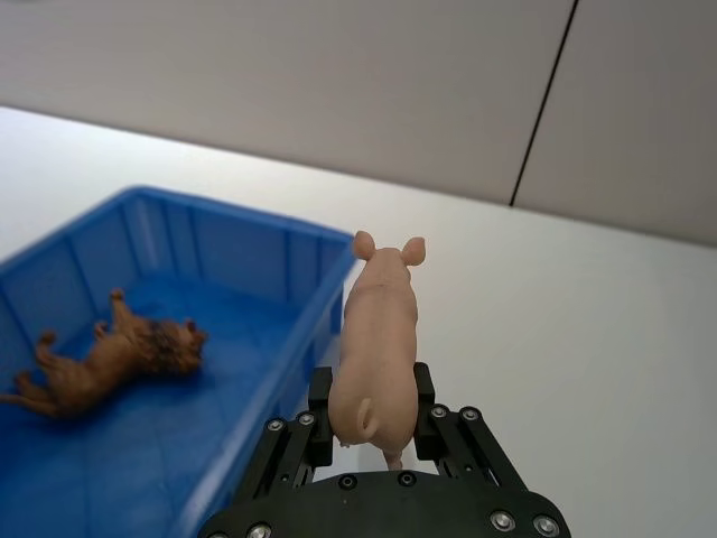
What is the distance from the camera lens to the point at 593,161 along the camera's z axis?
1.492ft

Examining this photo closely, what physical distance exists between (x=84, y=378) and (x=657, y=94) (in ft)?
1.68

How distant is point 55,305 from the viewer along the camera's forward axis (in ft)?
0.90

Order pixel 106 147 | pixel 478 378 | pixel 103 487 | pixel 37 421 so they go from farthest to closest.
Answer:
1. pixel 106 147
2. pixel 478 378
3. pixel 37 421
4. pixel 103 487

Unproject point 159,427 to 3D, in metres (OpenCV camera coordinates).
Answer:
(-0.112, 0.089, 0.248)

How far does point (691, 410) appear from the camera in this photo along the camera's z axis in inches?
11.51

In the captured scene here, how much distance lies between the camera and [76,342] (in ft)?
0.95

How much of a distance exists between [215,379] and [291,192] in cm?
26.1

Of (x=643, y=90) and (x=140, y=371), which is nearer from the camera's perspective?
(x=140, y=371)

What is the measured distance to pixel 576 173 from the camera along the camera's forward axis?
18.36 inches

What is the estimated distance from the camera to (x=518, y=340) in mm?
333

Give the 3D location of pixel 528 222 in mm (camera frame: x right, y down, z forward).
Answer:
(184, -51, 474)

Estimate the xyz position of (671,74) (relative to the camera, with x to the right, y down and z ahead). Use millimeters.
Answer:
(284, -176, 395)

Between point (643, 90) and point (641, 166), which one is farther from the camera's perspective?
point (641, 166)

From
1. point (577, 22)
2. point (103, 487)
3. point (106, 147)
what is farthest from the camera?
point (106, 147)

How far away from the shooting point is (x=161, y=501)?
8.53 inches

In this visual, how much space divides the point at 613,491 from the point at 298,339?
19.5cm

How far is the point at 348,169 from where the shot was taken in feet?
1.77

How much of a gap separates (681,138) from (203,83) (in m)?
0.52

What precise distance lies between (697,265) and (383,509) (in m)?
0.47

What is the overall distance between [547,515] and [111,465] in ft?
0.72

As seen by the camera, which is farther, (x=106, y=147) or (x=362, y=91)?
(x=106, y=147)

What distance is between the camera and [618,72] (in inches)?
15.96
